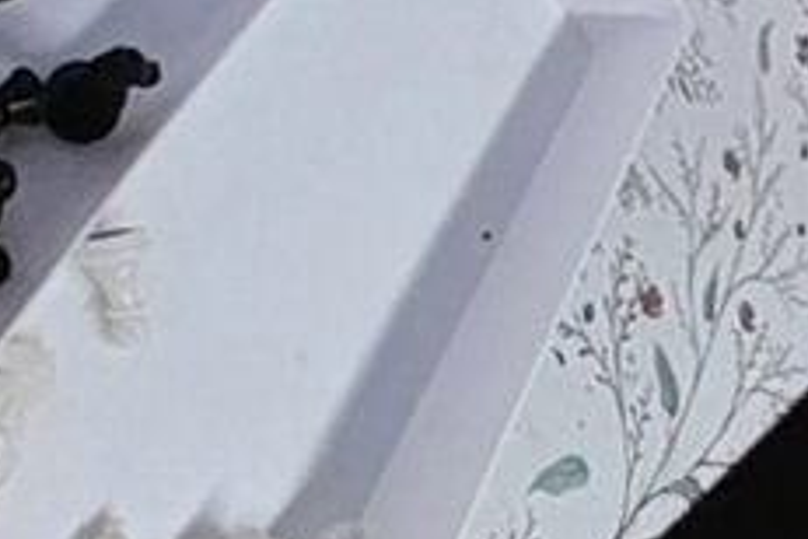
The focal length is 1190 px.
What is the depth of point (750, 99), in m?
0.455
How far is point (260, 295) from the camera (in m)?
0.266
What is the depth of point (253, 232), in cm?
26.8
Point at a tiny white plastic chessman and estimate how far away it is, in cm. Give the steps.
Position in the image: (117, 250)
Opposite edges: (108, 340), (112, 229)
Size in the image = sqrt((112 - 108)^2 + (340 - 229)^2) = 111 px
Actual size: about 2.3 cm
Distance = focal length * actual size / size in the image = 1190 * 2.3 / 111 = 24.7 cm
